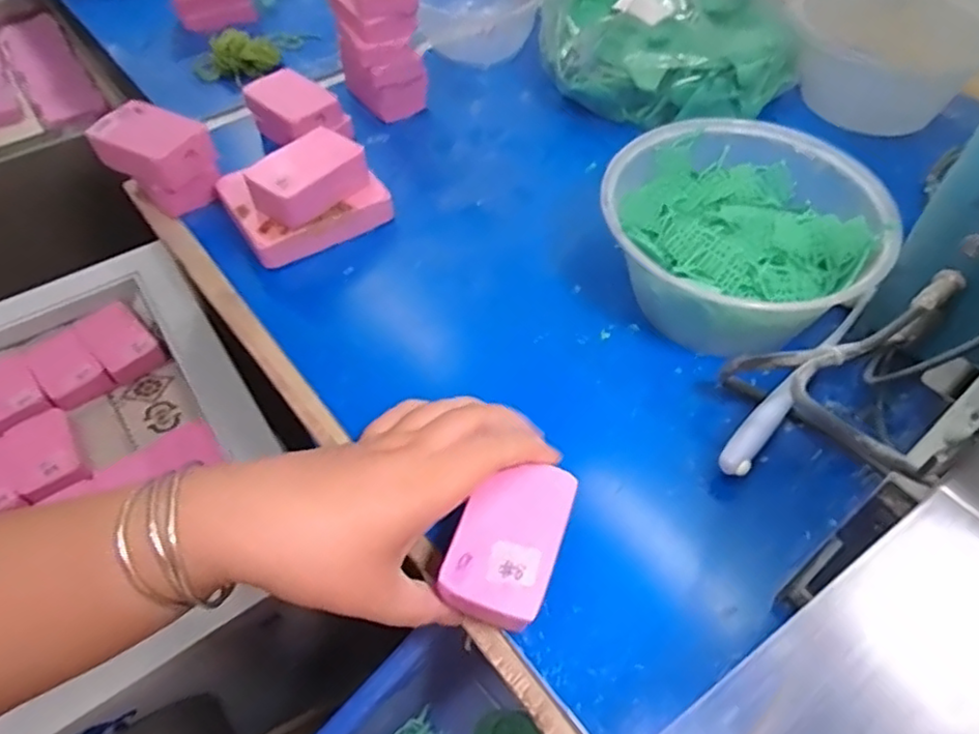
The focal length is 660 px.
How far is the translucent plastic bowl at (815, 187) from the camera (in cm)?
42.0
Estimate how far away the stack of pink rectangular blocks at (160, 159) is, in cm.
47.5
